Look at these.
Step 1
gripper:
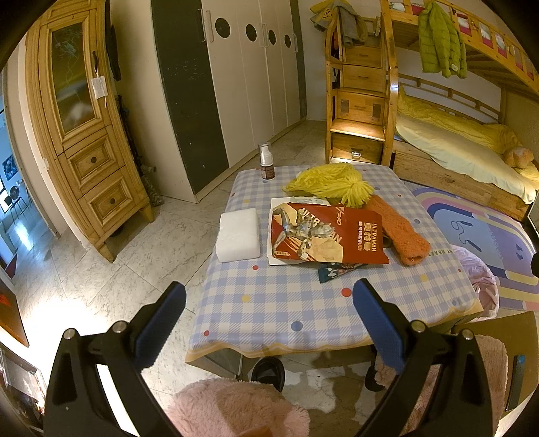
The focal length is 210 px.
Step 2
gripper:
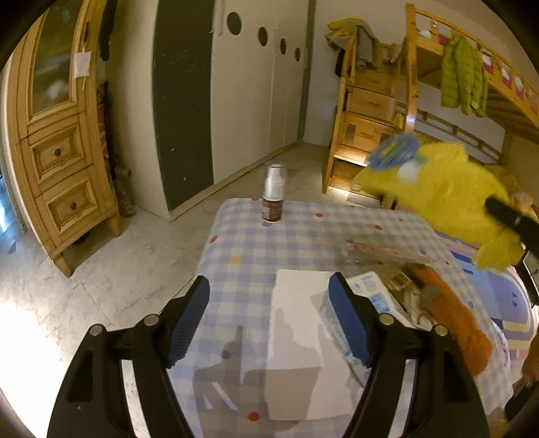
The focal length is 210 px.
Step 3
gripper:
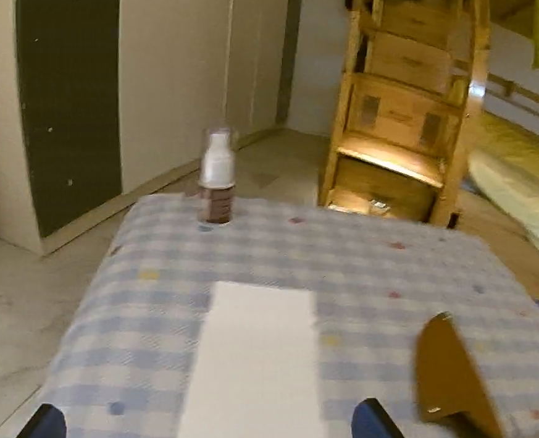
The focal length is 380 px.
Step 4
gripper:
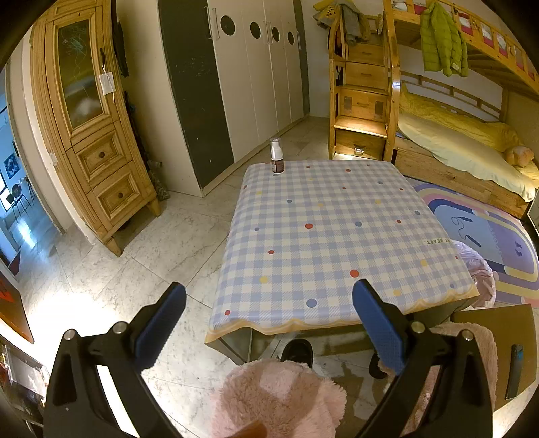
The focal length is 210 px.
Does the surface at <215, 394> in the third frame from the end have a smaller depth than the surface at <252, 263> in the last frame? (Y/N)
Y
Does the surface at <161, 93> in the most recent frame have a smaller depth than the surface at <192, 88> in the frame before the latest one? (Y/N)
Y
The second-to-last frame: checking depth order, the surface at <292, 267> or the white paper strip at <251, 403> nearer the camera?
white paper strip at <251, 403>
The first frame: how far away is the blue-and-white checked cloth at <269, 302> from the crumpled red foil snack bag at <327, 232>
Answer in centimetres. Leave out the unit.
12.6
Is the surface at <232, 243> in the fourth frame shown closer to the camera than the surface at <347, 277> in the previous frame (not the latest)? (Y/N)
N
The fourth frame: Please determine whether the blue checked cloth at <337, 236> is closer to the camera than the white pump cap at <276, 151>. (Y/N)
Y
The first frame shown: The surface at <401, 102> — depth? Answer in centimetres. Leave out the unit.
149.8
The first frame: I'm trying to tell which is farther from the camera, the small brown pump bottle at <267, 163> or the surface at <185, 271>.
surface at <185, 271>
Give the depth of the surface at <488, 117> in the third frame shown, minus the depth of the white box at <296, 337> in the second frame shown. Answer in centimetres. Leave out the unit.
185.9
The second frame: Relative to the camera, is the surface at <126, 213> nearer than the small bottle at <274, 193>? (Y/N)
N
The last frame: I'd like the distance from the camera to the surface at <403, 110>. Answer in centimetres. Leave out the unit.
142.4
